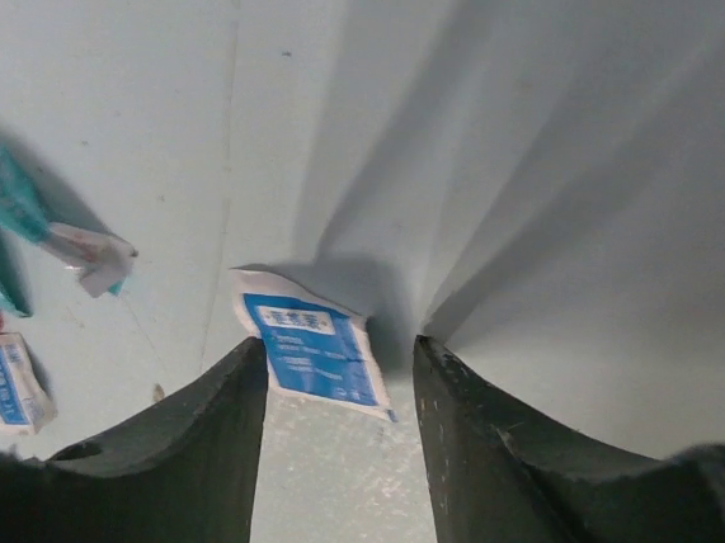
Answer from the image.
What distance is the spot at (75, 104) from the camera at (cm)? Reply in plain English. The estimated depth of the spot at (75, 104) from the camera is 15.7 cm.
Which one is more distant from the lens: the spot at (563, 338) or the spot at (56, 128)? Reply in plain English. Comparing how far the spot at (563, 338) and the spot at (56, 128) are from the camera, the farther is the spot at (56, 128).
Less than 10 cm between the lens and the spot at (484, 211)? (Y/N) N
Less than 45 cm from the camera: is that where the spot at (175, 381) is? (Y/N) Y
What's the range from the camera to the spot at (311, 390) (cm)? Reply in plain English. The distance between the lens and the spot at (311, 390) is 17.0 cm.
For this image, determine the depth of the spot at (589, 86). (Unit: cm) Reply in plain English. The spot at (589, 86) lies at roughly 10.6 cm from the camera.
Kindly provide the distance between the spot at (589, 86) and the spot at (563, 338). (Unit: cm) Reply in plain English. The 3D distance between the spot at (589, 86) and the spot at (563, 338) comes to 5.9 cm.
